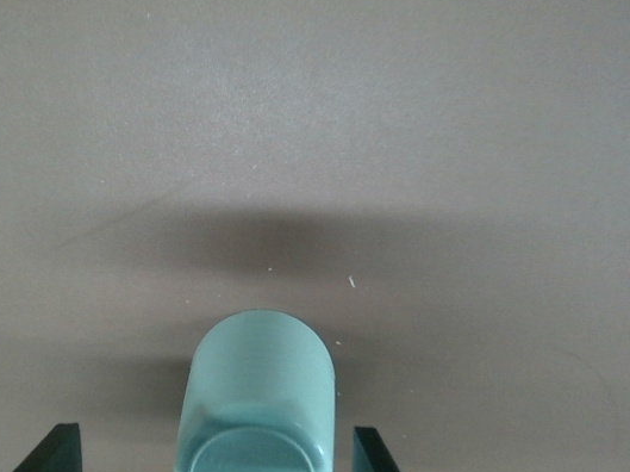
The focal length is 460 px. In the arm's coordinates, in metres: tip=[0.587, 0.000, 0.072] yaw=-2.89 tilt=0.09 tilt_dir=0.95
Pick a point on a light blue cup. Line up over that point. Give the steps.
Light blue cup: at (255, 435)
Spot straight below the gripper: (221, 437)
Offset right in the image ~ 0.013 m
Offset up in the image ~ 0.008 m
Image right, in the arm's axes = (cos(yaw), sin(yaw)) = (cos(-2.89), sin(-2.89)) = (-0.969, -0.249)
Image up, in the arm's axes = (-sin(yaw), cos(yaw)) = (0.249, -0.969)
Move = offset right * image right + offset up * image up = 0.013 * (-0.969, -0.249) + 0.008 * (0.249, -0.969) = (-0.011, -0.011) m
Target = tip + move = (0.587, 0.000) + (-0.011, -0.011) = (0.576, -0.011) m
Distance to move = sqrt((-0.011)**2 + (-0.011)**2) = 0.016 m
Lined up before moving (within 0.02 m)? 0.016 < 0.02, so yes
